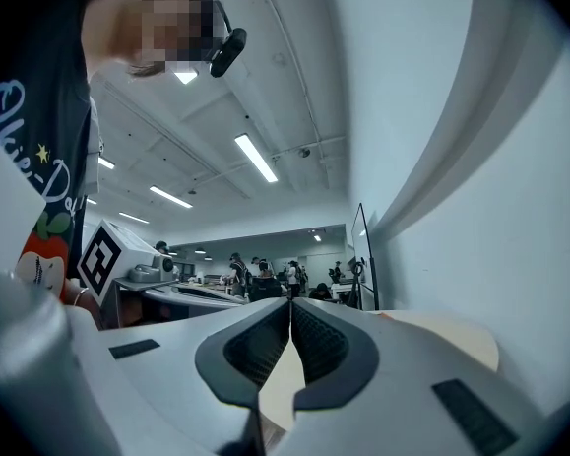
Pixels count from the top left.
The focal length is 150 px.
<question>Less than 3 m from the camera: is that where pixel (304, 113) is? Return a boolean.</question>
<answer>true</answer>
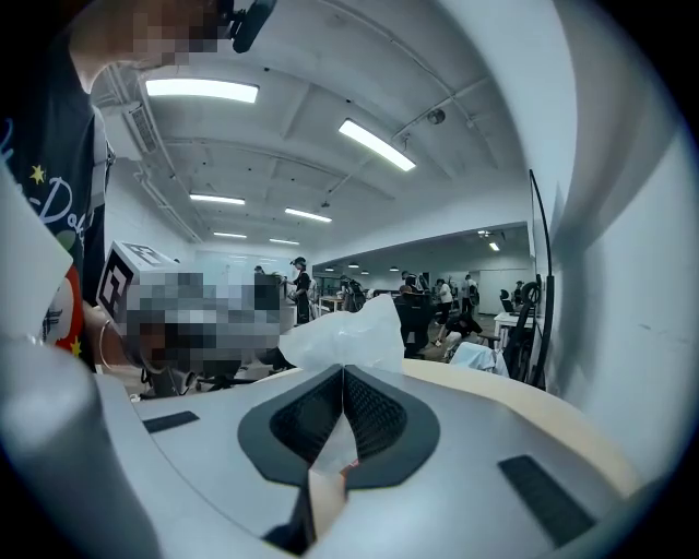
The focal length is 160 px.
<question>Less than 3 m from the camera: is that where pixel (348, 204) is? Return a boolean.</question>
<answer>false</answer>
